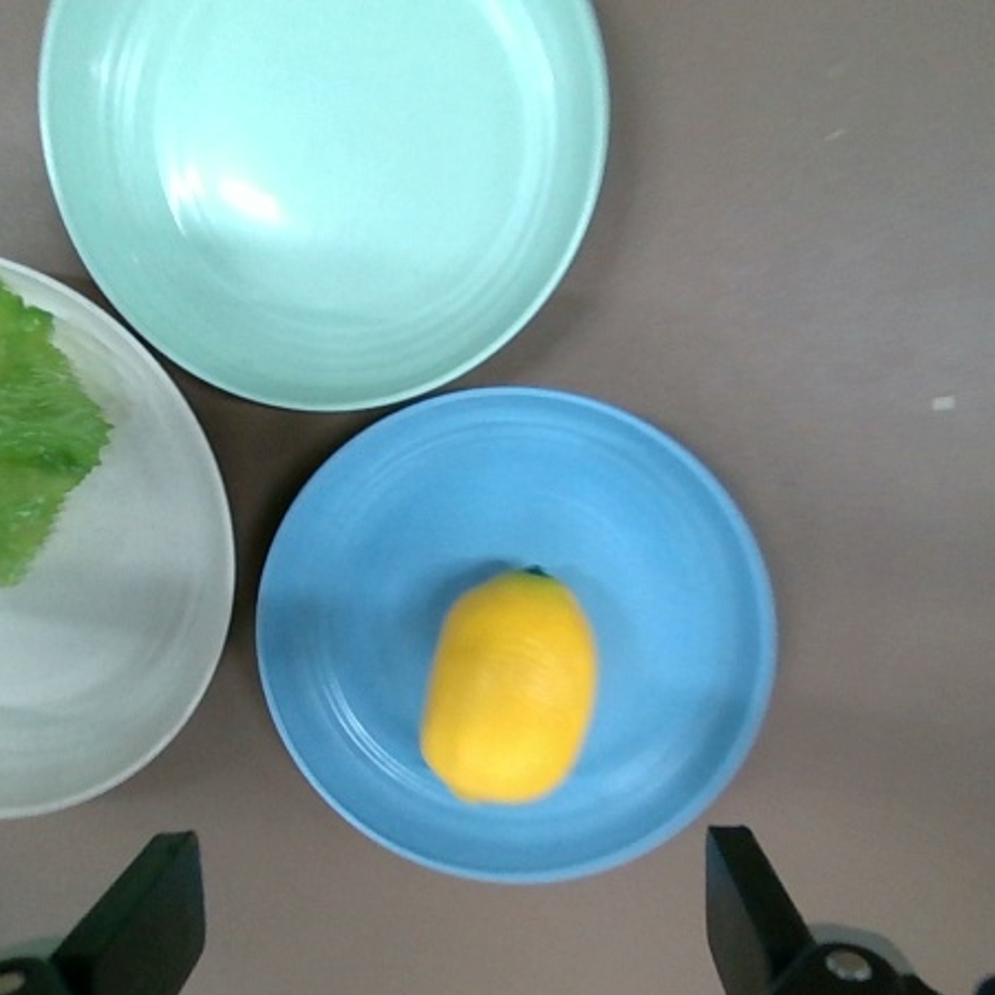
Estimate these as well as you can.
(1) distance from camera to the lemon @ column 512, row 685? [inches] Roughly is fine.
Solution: around 12 inches
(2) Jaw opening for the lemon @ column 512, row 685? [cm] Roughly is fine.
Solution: around 6 centimeters
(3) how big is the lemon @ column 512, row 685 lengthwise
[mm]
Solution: around 83 millimeters
